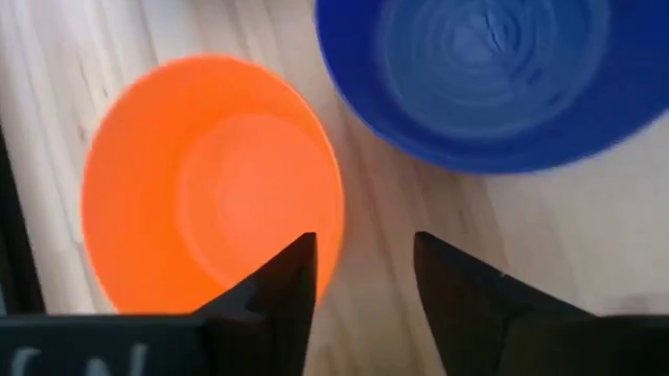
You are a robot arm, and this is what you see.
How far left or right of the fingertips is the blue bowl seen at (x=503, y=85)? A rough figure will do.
Right 6 centimeters
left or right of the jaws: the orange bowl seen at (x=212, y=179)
Left
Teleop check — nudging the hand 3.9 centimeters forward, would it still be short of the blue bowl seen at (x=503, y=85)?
Yep
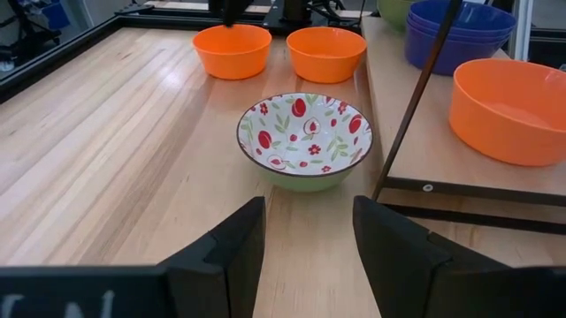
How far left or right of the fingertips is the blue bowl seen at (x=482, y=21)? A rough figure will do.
Right 24 centimeters
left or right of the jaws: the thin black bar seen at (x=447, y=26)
Right
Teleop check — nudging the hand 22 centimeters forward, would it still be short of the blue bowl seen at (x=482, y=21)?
Yep
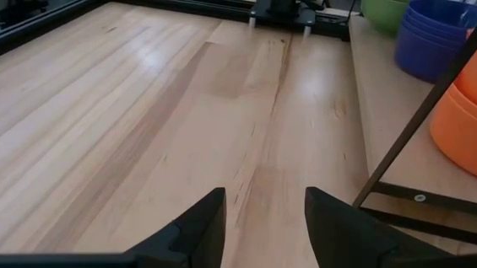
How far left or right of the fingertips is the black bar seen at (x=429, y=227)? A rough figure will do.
Right 15 centimeters
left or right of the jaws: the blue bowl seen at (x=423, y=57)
Right
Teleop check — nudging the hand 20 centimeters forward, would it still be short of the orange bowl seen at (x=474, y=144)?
Nope
